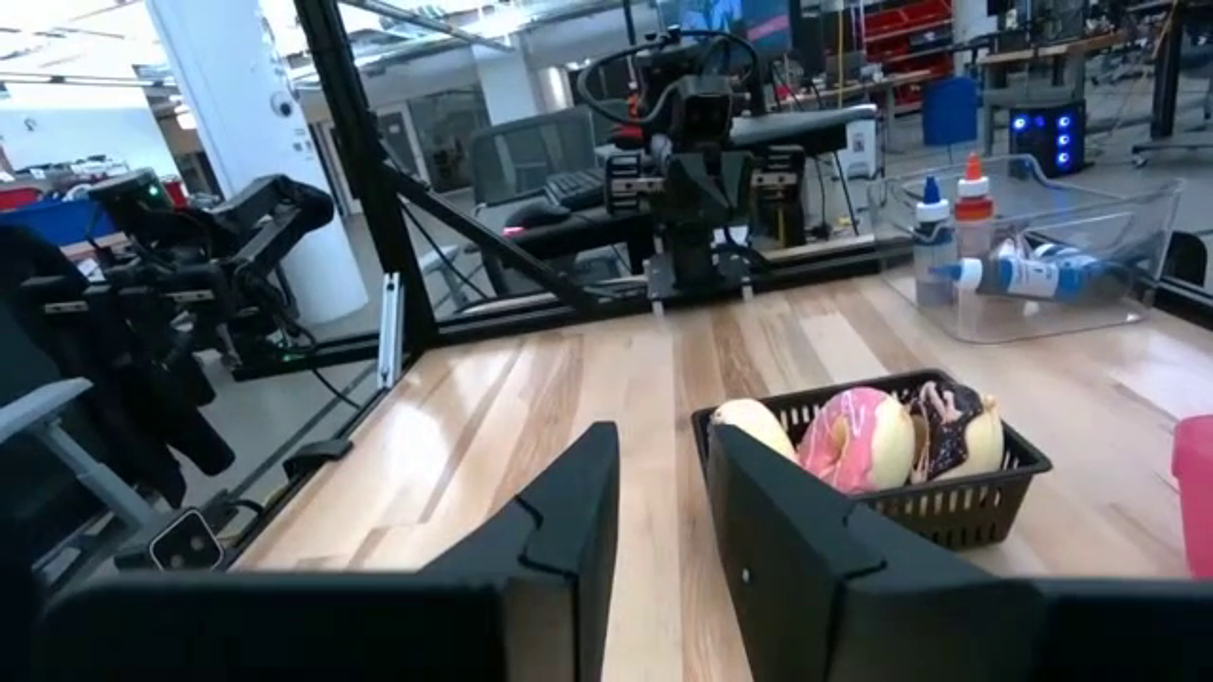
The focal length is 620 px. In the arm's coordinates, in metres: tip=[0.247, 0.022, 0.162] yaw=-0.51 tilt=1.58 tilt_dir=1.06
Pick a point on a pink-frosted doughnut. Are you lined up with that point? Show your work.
Pink-frosted doughnut: pixel (857, 446)
Going straight down, the gripper lands: below the image
Error right in the image ≈ 0.095 m
Error up in the image ≈ 0.181 m
Image right, in the arm's axes = (cos(yaw), sin(yaw)) = (cos(-0.51), sin(-0.51)) = (0.873, -0.488)
Image up, in the arm's axes = (-sin(yaw), cos(yaw)) = (0.488, 0.873)
Move = error right × image right + error up × image up = 0.095 × (0.873, -0.488) + 0.181 × (0.488, 0.873) = (0.171, 0.112) m
Target = tip + move = (0.247, 0.022) + (0.171, 0.112) = (0.418, 0.134) m
Length of the move = √(0.171² + 0.112²) = 0.204 m
Lined up (within 0.02 m)? 0.204 ≥ 0.02, so no
